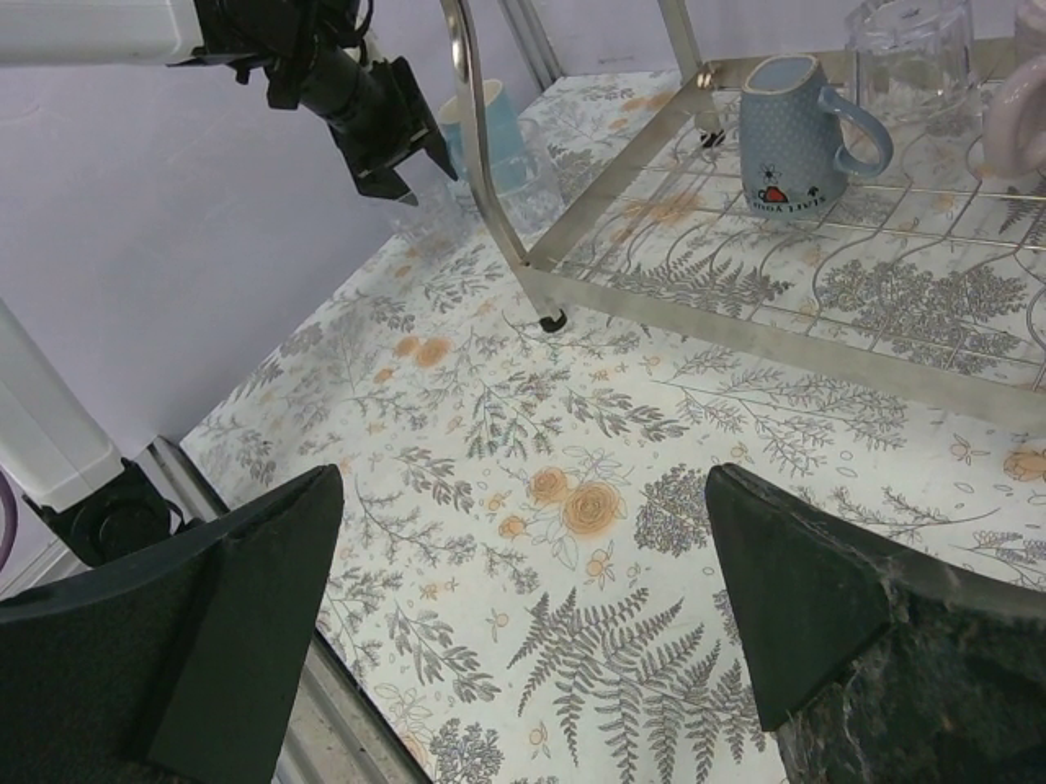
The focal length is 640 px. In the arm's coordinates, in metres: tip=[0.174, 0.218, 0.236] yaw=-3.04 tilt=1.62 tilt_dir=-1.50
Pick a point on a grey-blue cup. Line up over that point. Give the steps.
Grey-blue cup: pixel (796, 162)
Going straight down, the gripper lands at: (743, 740)
Offset right in the picture ~ 0.123 m
Offset up in the picture ~ 0.302 m
Picture right, in the arm's axes = (cos(yaw), sin(yaw)) = (cos(-3.04), sin(-3.04)) = (-0.995, -0.101)
Picture up, in the arm's axes = (-sin(yaw), cos(yaw)) = (0.101, -0.995)
Move = offset right * picture right + offset up * picture up = 0.123 * (-0.995, -0.101) + 0.302 * (0.101, -0.995) = (-0.092, -0.313) m
New position = tip + move = (0.174, 0.218) + (-0.092, -0.313) = (0.082, -0.095) m
Distance to move = sqrt((-0.092)**2 + (-0.313)**2) = 0.326 m
Lined up already (within 0.02 m)? 0.326 >= 0.02, so no
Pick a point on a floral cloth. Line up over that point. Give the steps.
Floral cloth: pixel (528, 608)
Going straight down, the gripper lands at: (743, 740)
Offset right in the picture ~ -0.113 m
Offset up in the picture ~ 0.088 m
Picture right, in the arm's axes = (cos(yaw), sin(yaw)) = (cos(-3.04), sin(-3.04)) = (-0.995, -0.101)
Picture up, in the arm's axes = (-sin(yaw), cos(yaw)) = (0.101, -0.995)
Move = offset right * picture right + offset up * picture up = -0.113 * (-0.995, -0.101) + 0.088 * (0.101, -0.995) = (0.121, -0.076) m
New position = tip + move = (0.174, 0.218) + (0.121, -0.076) = (0.295, 0.142) m
Distance to move = sqrt(0.121**2 + (-0.076)**2) = 0.143 m
Lined up already (within 0.02 m)? 0.143 >= 0.02, so no
